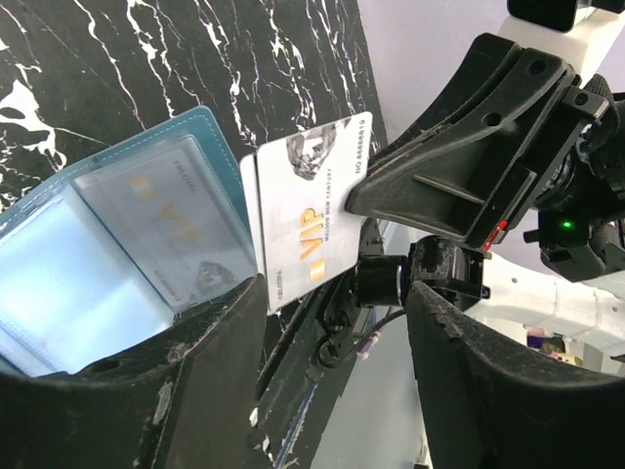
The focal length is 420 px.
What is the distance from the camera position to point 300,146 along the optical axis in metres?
0.155

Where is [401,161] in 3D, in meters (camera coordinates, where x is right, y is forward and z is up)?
(0.041, 0.190, 0.033)

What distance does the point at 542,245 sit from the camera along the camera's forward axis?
31.0 cm

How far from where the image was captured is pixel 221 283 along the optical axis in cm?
25.7

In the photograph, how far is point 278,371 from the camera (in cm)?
37.0

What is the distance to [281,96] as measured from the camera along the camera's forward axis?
1.271 feet

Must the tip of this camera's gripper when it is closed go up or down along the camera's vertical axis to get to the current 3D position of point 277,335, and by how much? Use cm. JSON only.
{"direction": "down", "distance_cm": 6.9}

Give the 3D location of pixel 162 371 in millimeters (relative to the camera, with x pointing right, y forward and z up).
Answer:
(-26, 74, -24)

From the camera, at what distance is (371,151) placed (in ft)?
1.970

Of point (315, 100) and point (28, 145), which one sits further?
point (315, 100)

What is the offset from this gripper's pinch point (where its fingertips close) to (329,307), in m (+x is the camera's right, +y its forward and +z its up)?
(0.011, 0.300, -0.058)

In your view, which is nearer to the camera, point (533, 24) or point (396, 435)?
point (533, 24)

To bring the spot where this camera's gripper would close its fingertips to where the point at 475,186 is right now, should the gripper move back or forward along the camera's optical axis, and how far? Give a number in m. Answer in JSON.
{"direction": "forward", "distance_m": 0.068}

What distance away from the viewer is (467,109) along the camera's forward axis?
207mm

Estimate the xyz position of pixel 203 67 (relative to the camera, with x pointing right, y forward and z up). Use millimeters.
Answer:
(-75, 298, 116)

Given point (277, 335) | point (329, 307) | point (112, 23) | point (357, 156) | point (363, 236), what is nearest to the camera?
point (357, 156)

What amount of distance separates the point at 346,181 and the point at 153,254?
119 millimetres

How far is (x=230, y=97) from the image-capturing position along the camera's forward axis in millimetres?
324

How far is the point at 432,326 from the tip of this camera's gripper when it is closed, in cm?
4.8

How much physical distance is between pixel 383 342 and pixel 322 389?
0.202 metres

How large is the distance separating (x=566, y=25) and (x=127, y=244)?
9.98 inches

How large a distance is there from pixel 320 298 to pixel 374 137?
0.915 feet

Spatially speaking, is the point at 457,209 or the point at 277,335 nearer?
the point at 457,209

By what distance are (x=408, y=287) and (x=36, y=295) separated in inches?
14.36

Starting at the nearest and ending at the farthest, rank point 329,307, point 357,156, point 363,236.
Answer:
point 357,156, point 329,307, point 363,236

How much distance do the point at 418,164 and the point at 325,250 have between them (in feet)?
0.193

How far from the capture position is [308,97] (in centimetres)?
43.5
